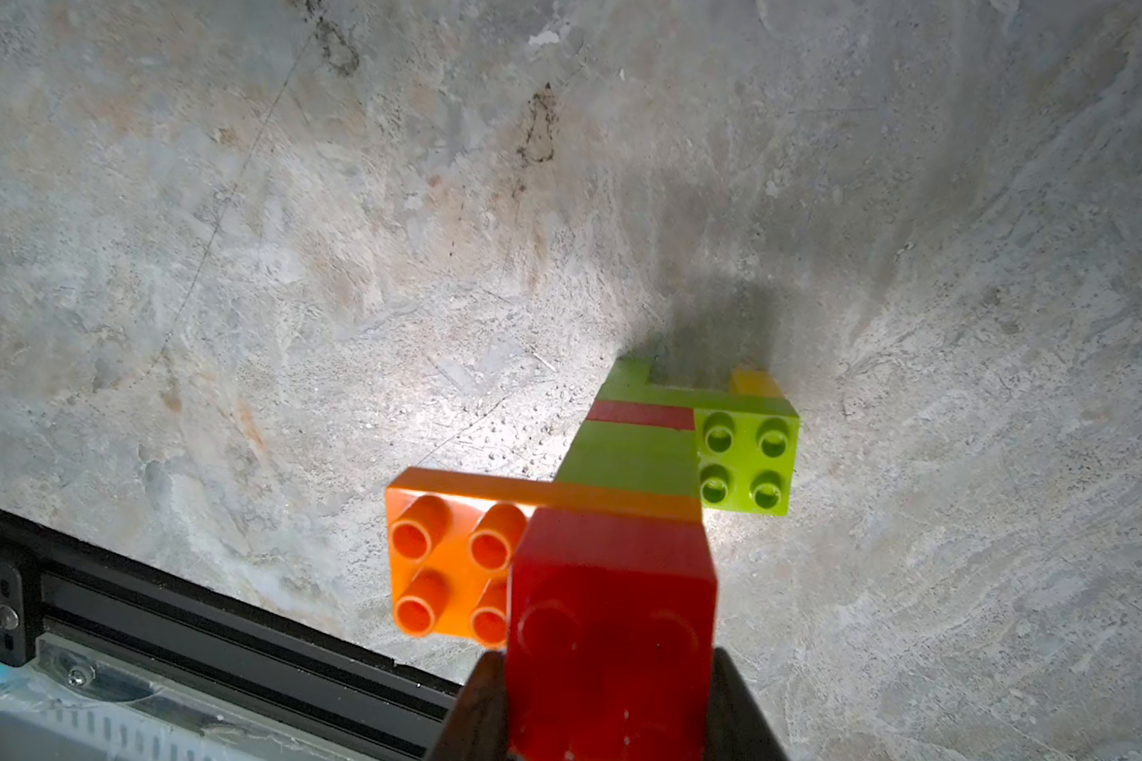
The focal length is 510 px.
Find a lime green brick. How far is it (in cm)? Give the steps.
Position in the image: (619, 456)
Endpoints: (569, 450), (697, 464)
Apparent size = sqrt((697 - 569)^2 + (464 - 450)^2) = 129 px
True size ≈ 3.4 cm
Depth = focal length * true size / apparent size = 510 * 3.4 / 129 = 13.4 cm
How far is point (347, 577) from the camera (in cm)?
26.6
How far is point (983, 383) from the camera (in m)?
0.21
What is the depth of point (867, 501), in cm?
22.5
